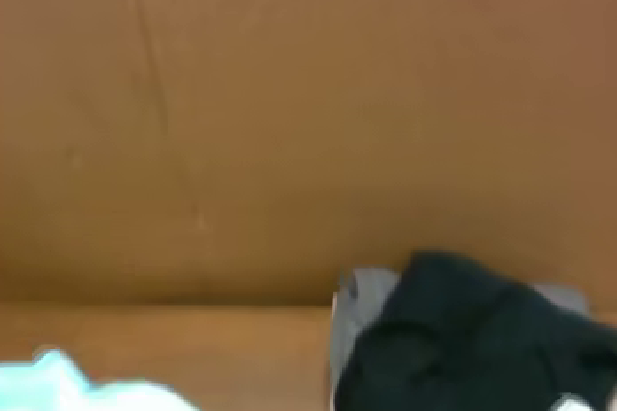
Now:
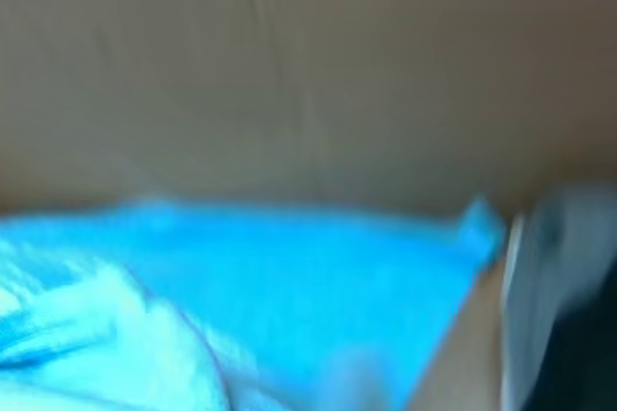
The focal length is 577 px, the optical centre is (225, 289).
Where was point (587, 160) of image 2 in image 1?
[375, 254]
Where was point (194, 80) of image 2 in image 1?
[130, 189]
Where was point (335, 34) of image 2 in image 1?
[222, 166]
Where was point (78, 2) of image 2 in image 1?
[63, 134]
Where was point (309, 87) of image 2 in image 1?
[205, 198]
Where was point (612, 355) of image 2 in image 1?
[381, 347]
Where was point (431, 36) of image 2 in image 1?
[277, 171]
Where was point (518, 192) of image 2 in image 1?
[339, 276]
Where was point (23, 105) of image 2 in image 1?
[1, 199]
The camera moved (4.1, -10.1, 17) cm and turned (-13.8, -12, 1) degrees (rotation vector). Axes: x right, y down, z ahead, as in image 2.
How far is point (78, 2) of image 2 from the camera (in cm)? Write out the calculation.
Match in image 1: (63, 134)
Lens distortion: small
With the camera's turn undone = (63, 134) rotated by (13.8, 12, -1) degrees = (175, -17)
Parallax in x = 175 − 78 = 97 px
Pixels from centre = 175 − 225 = -50 px
Depth = (focal length × move right − pixels from centre × move ahead) ÷ parallax = (577 × 4.1 − (-50) × 17) ÷ 97 = (2365.7 − (-850)) ÷ 97 = 3215.7 ÷ 97 = 33.2 cm
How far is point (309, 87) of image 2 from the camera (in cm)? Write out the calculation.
Match in image 1: (205, 198)
Lens distortion: small
With the camera's turn undone = (205, 198) rotated by (13.8, 12, -1) degrees = (327, 43)
Parallax in y = 43 − 87 = -44 px
Pixels from centre = 43 − 289 = -246 px
Depth = (focal length × move down − pixels from centre × move ahead) ÷ parallax = (577 × (-10.1) − (-246) × 17) ÷ (-44) = (-5827.7 − (-4182)) ÷ (-44) = -1645.7 ÷ (-44) = 37.4 cm
